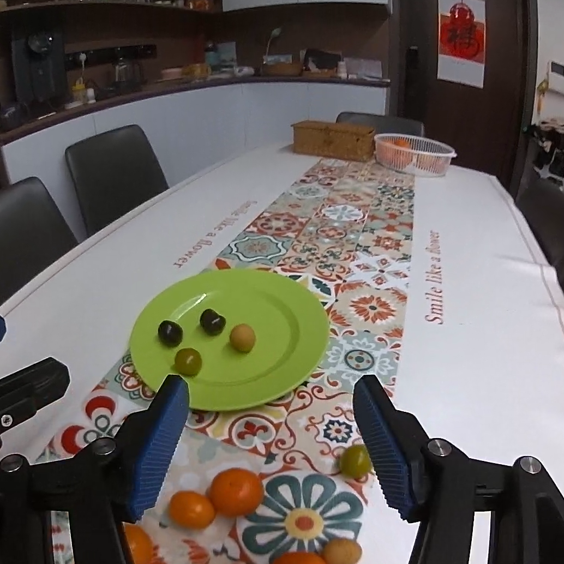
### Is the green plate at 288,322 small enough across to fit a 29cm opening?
yes

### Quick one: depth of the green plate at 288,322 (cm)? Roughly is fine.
approximately 38cm

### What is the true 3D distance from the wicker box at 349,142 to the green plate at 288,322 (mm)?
approximately 774mm

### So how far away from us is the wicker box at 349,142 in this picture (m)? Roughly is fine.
approximately 0.94m

